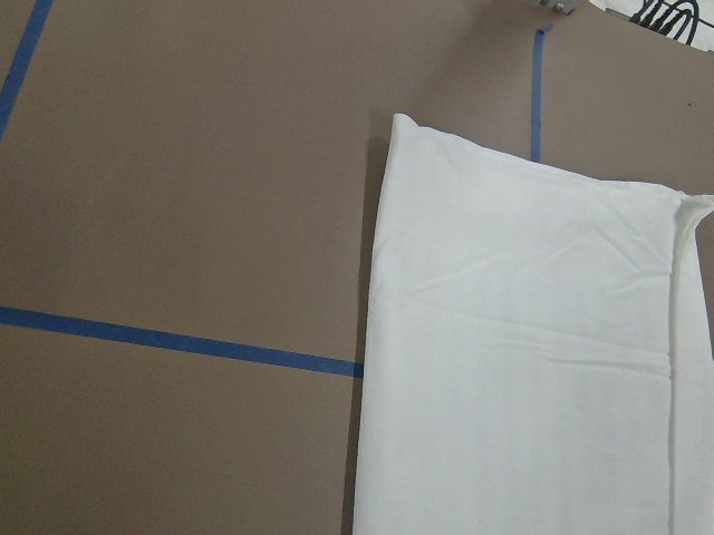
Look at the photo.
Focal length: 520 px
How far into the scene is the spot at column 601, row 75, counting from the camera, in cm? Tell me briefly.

The spot at column 601, row 75 sits 50.5 cm from the camera.

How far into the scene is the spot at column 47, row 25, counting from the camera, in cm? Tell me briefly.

The spot at column 47, row 25 sits 35.5 cm from the camera.

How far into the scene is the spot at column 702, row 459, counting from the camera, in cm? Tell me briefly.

The spot at column 702, row 459 sits 41.6 cm from the camera.

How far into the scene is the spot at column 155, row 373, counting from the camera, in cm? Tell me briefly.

The spot at column 155, row 373 sits 31.7 cm from the camera.

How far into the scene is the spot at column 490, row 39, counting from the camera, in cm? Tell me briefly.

The spot at column 490, row 39 sits 47.3 cm from the camera.

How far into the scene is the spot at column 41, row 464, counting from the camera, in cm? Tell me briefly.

The spot at column 41, row 464 sits 28.8 cm from the camera.

